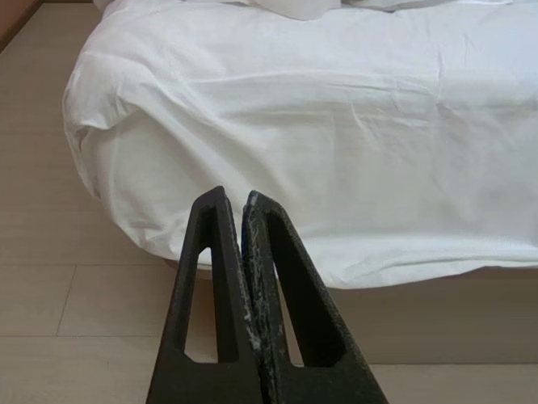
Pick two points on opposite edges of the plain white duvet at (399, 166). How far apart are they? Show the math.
Physical size ≈ 32.5 cm
Opposite edges: (387, 13), (408, 280)
Apparent size = √((408 - 387)² + (280 - 13)²) = 268 px
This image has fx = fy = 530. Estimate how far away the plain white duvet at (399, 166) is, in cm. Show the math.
Distance = focal length · physical size / apparent size = 530 · 32.5 / 268 = 64.3 cm
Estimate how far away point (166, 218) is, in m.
0.68
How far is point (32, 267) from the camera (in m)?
1.13
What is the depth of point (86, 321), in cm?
101.4
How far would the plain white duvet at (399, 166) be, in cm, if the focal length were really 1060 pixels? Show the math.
Distance = focal length · physical size / apparent size = 1060 · 32.5 / 268 = 128.5 cm
